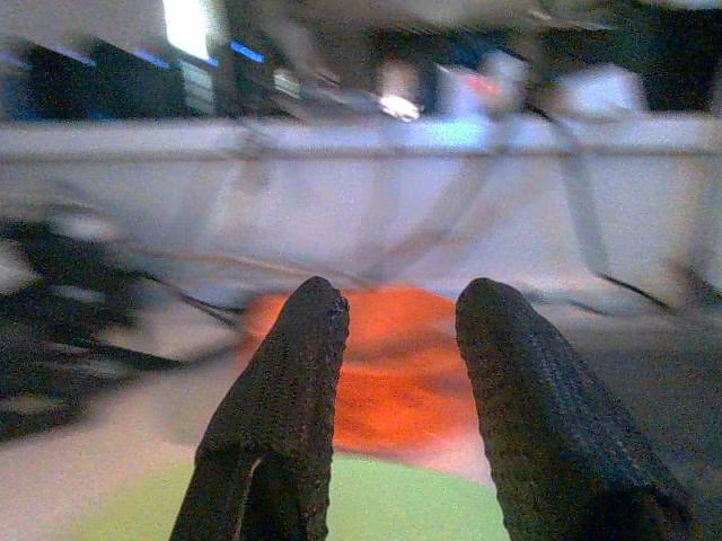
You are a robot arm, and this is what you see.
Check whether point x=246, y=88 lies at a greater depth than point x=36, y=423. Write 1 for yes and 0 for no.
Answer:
1
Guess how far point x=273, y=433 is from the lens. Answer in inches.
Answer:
2.4
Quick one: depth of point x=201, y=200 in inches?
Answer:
22.5
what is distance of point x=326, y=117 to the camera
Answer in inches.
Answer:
20.8
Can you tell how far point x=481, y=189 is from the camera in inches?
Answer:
21.4
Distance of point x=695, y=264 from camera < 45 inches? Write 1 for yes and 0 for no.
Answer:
1
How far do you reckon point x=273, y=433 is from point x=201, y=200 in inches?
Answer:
21.9
